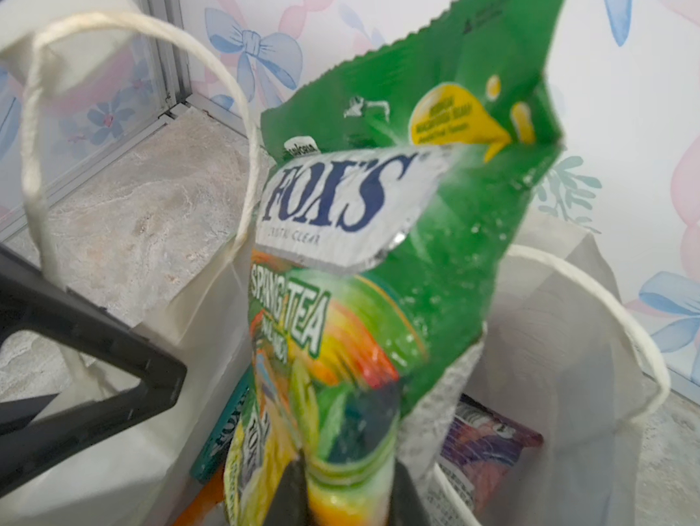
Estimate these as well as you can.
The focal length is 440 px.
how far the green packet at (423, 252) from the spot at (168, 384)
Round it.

12 cm

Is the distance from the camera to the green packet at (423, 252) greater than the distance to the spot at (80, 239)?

No

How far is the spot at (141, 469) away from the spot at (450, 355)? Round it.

14 cm

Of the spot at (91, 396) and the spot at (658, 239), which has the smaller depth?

The spot at (91, 396)

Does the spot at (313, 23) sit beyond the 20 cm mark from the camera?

Yes

